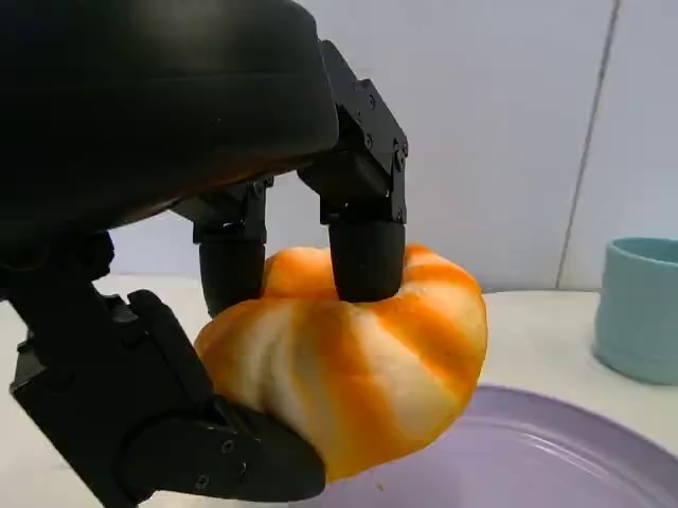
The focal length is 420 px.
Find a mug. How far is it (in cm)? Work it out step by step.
Position in the image: (637, 320)
Edges: (635, 238), (635, 378)
Size in the image = 378 − 238 = 140 px
Actual size ≈ 12.0 cm
Depth = focal length × actual size / size in the image = 420 × 12.0 / 140 = 36.0 cm
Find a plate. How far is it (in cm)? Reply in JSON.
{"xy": [525, 450], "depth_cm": 24.7}
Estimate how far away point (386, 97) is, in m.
0.446
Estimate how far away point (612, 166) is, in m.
0.459
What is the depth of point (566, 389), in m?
0.325
